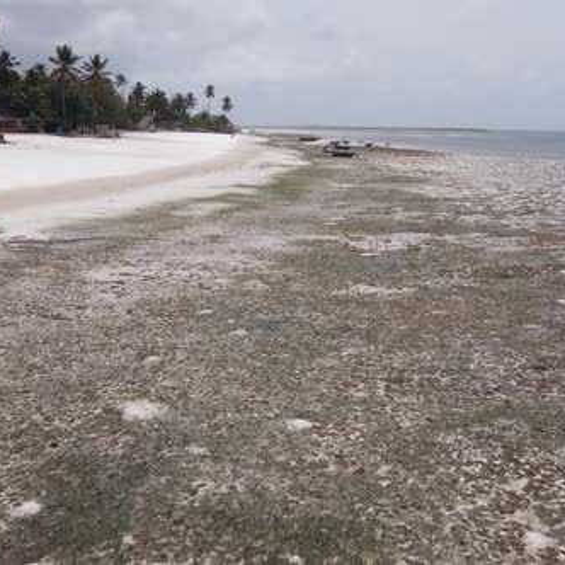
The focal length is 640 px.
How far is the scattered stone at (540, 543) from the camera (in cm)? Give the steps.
Edges: (522, 541), (555, 541)
True size ≈ 19.0 cm
Apparent size = 555 - 522 = 33 px
Depth = focal length × true size / apparent size = 640 × 19.0 / 33 = 368.5 cm
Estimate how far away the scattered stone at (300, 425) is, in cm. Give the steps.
Edges: (284, 424), (317, 424)
True size ≈ 26.8 cm
Apparent size = 317 - 284 = 33 px
Depth = focal length × true size / apparent size = 640 × 26.8 / 33 = 519.8 cm
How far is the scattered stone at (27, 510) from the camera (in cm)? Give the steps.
Edges: (9, 515), (42, 504)
True size ≈ 21.8 cm
Apparent size = √((42 - 9)² + (515 - 504)²) = 35 px
Depth = focal length × true size / apparent size = 640 × 21.8 / 35 = 398.6 cm
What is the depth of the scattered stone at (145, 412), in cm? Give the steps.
Edges: (119, 411), (166, 408)
True size ≈ 40.2 cm
Apparent size = √((166 - 119)² + (411 - 408)²) = 47 px
Depth = focal length × true size / apparent size = 640 × 40.2 / 47 = 547.4 cm
